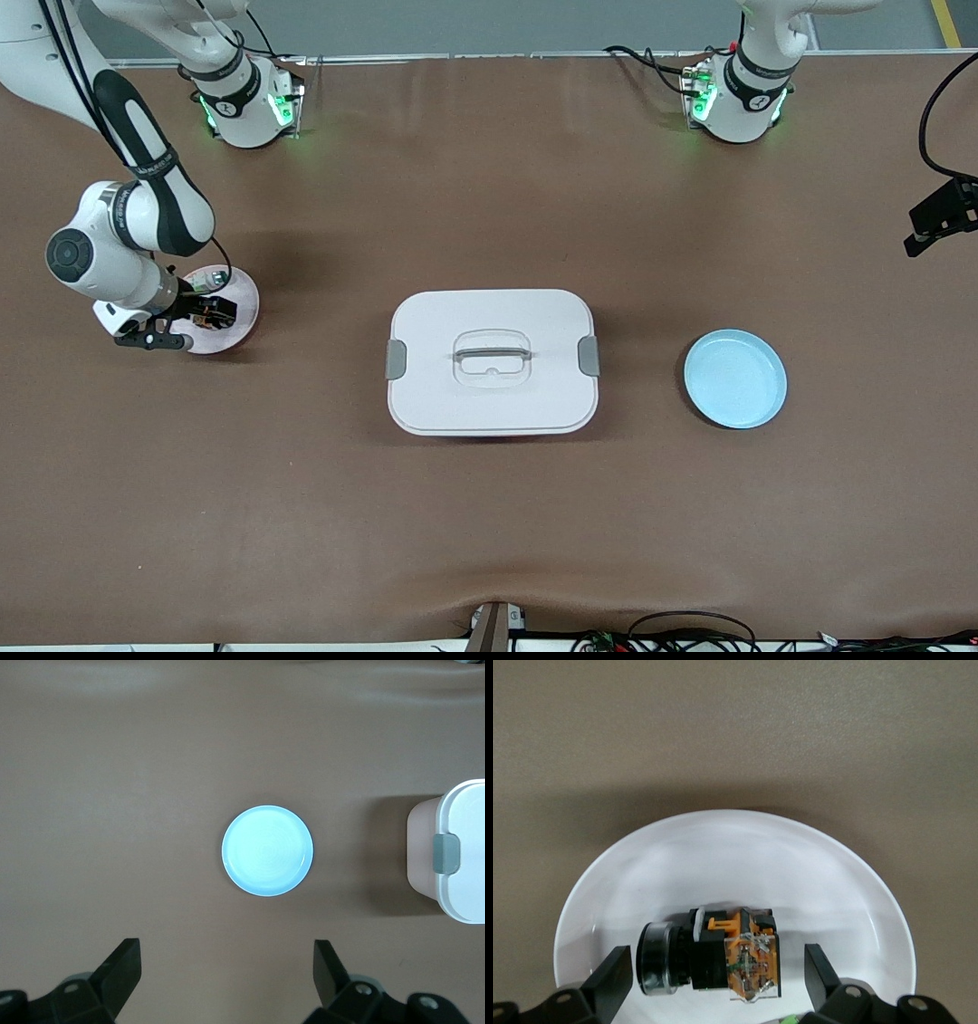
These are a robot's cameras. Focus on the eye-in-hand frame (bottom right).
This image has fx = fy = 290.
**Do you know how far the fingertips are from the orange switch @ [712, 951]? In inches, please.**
Distance from the fingertips to the orange switch @ [712, 951]: 1.2 in.

